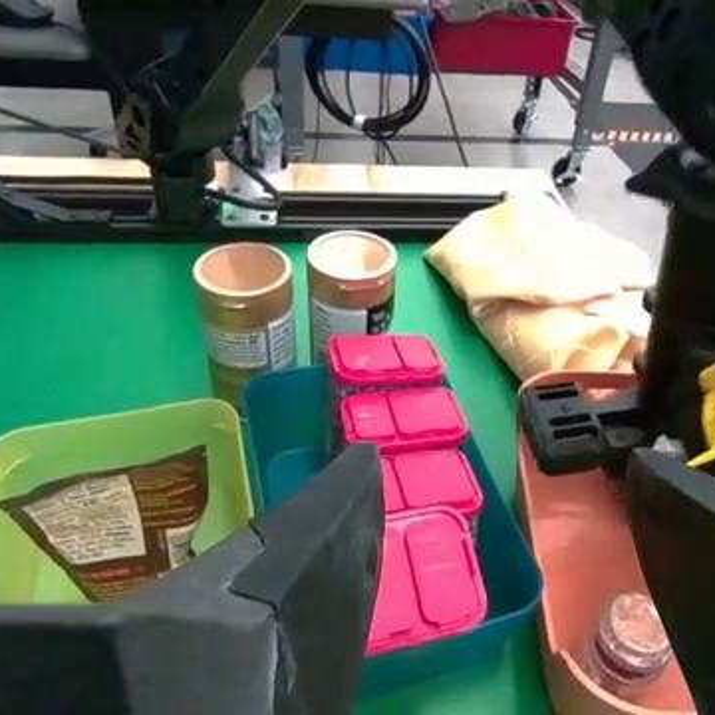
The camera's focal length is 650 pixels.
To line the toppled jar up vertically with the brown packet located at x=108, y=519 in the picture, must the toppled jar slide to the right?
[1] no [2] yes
1
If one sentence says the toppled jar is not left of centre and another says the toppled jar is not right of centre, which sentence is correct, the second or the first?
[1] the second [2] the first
2
